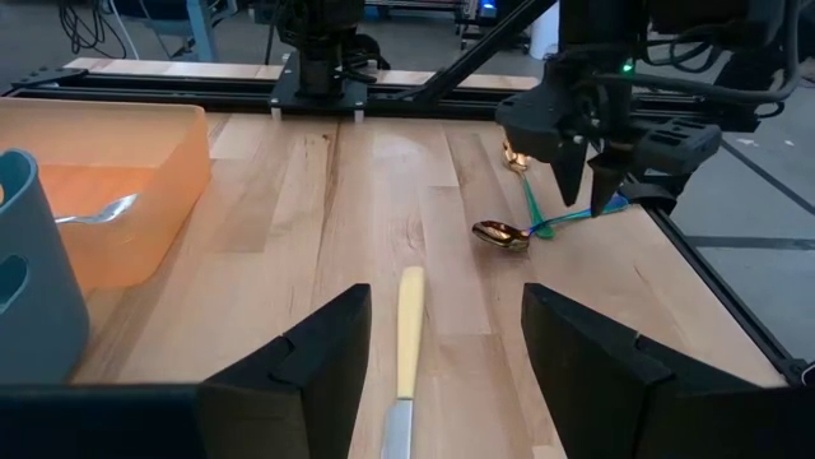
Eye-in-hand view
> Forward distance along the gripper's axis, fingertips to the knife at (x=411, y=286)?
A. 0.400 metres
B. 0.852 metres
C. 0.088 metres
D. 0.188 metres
D
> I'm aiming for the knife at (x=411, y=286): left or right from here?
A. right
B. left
B
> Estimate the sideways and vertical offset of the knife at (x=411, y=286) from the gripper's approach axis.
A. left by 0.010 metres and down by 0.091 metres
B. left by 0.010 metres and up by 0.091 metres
A
